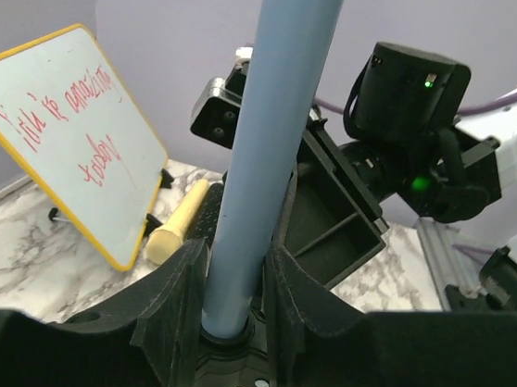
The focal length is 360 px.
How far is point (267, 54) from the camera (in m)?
0.099
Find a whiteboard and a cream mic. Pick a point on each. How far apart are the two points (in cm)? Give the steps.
Whiteboard: at (70, 134), depth ≈ 45.9 cm
Cream mic: at (177, 231), depth ≈ 51.9 cm
Offset in the image plane ≈ 17.9 cm
Depth offset = 51.9 − 45.9 = 6.0 cm
Distance = √(offset in the image plane² + depth offset²) = √(17.9² + 6.0²) = 18.9 cm
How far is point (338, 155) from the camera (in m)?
0.223
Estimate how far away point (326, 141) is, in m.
0.224
